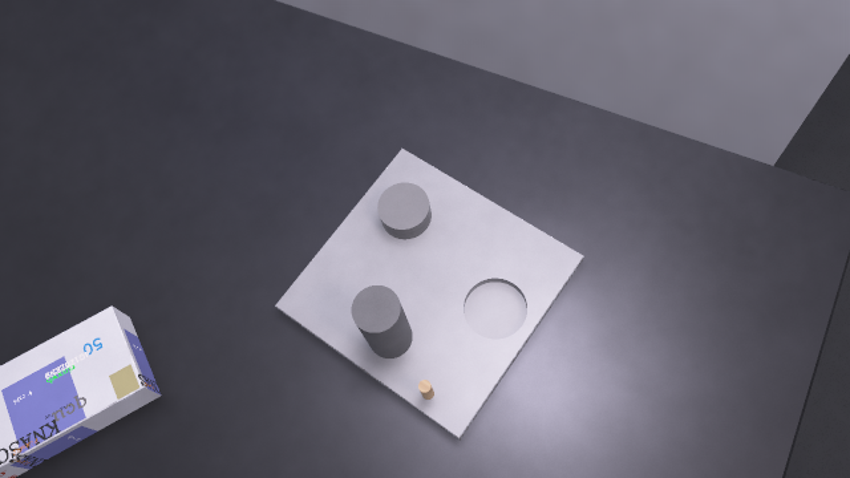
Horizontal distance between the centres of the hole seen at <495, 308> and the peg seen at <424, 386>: 7 centimetres
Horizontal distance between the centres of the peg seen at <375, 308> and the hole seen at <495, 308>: 7 centimetres
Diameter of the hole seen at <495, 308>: 4 centimetres
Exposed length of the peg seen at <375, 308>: 6 centimetres
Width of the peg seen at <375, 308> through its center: 3 centimetres
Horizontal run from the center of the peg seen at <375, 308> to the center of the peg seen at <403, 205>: 9 centimetres
